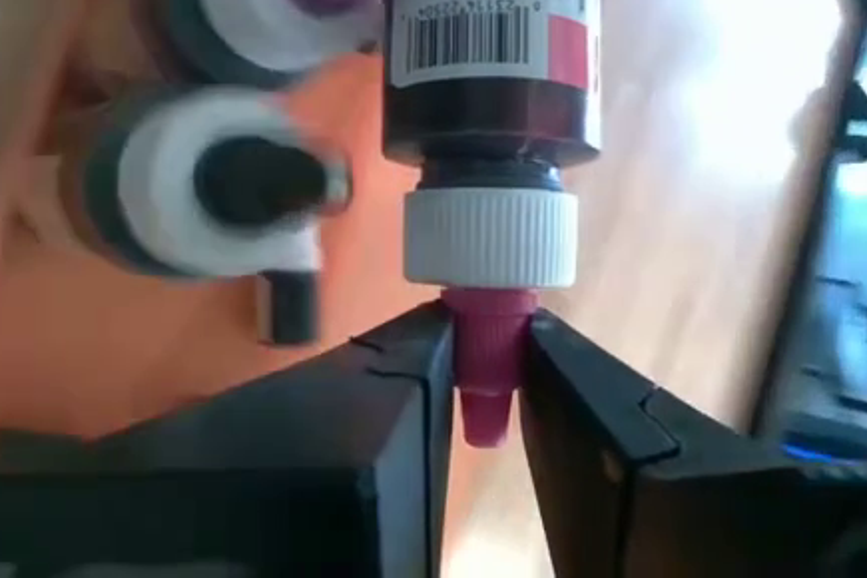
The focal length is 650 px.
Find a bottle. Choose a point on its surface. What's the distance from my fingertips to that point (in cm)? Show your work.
Where the fingertips would meet: pixel (491, 329), depth: about 10.9 cm
Bottle: pixel (489, 100), depth: about 8.8 cm
Forward = object depth - fingertip depth = 8.8 - 10.9 = -2.1 cm
Right of the fingertips: about -0.2 cm
Down from the fingertips: about -3.5 cm
Straight-line distance = sqrt(forward^2 + right^2 + down^2) = sqrt((-2.1)^2 + (-0.2)^2 + (-3.5)^2) = 4.1 cm
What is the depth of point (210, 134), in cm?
12.2
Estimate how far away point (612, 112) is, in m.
0.336
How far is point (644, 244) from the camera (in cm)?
36.1
